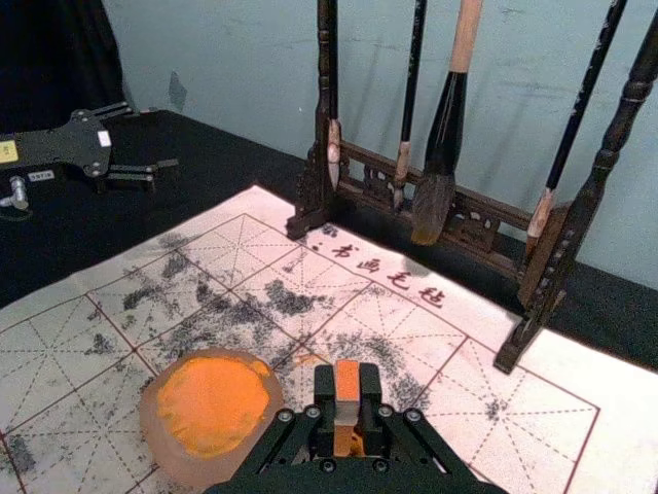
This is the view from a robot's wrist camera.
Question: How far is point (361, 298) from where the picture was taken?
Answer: It's roughly 37.3 cm from the lens.

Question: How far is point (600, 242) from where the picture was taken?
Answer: It's roughly 38.9 cm from the lens.

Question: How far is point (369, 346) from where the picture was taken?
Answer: It's roughly 33.3 cm from the lens.

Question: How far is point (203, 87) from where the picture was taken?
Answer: It's roughly 71.3 cm from the lens.

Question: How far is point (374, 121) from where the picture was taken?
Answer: It's roughly 50.5 cm from the lens.

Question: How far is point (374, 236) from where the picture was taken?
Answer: It's roughly 45.4 cm from the lens.

